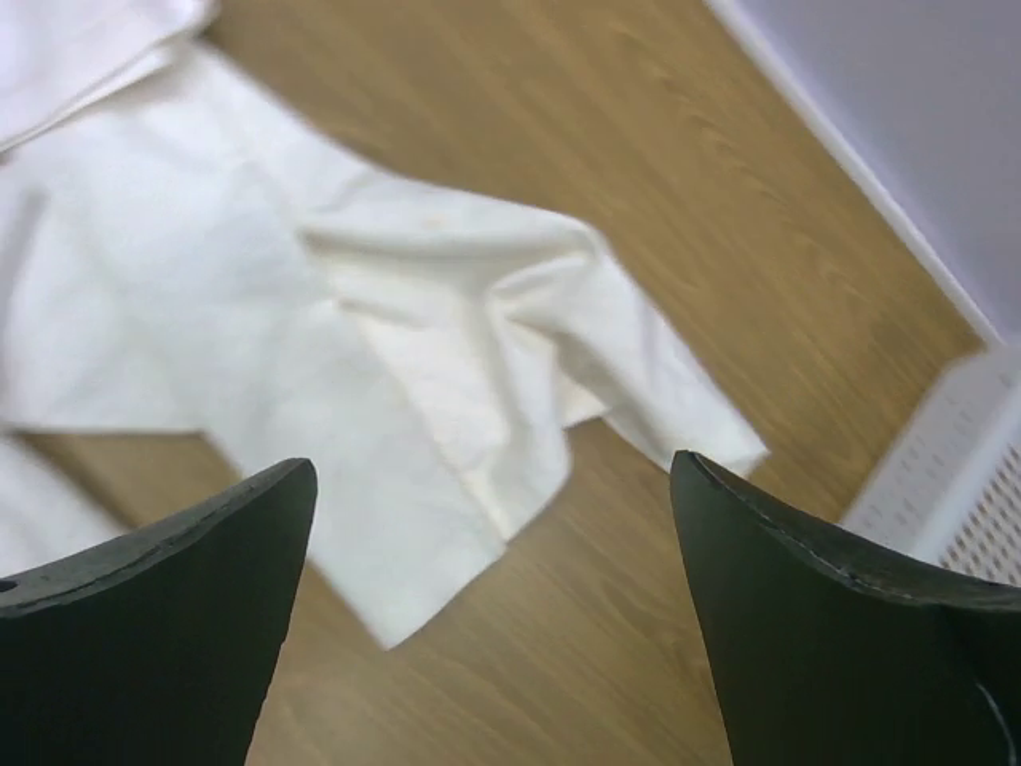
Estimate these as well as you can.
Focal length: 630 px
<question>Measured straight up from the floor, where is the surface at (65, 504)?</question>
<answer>1.7 centimetres</answer>
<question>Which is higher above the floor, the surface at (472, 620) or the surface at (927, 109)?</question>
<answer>the surface at (927, 109)</answer>
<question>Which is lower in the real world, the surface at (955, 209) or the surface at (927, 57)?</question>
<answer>the surface at (955, 209)</answer>
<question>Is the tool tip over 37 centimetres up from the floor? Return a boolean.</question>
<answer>false</answer>
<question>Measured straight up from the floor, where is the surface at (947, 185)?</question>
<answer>2.9 centimetres</answer>
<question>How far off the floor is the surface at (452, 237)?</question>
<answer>3.7 centimetres</answer>
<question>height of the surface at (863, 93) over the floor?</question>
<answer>2.3 centimetres</answer>
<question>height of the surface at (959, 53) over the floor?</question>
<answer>7.7 centimetres</answer>
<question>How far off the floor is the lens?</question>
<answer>32.5 centimetres</answer>
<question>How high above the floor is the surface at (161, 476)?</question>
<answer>0.0 centimetres</answer>
